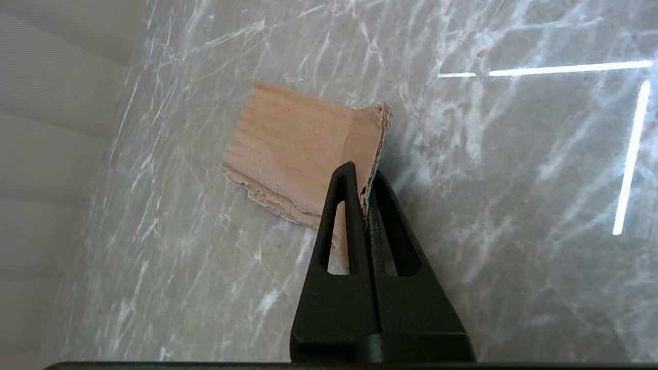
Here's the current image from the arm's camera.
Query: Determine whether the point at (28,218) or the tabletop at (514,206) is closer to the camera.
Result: the tabletop at (514,206)
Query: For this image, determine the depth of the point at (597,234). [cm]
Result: 8.8 centimetres from the camera.
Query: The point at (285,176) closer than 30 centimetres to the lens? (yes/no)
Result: Yes
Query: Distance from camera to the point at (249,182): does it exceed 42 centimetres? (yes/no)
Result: No
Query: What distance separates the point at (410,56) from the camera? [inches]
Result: It's roughly 5.4 inches from the lens.
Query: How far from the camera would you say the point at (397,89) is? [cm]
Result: Around 13.8 centimetres.
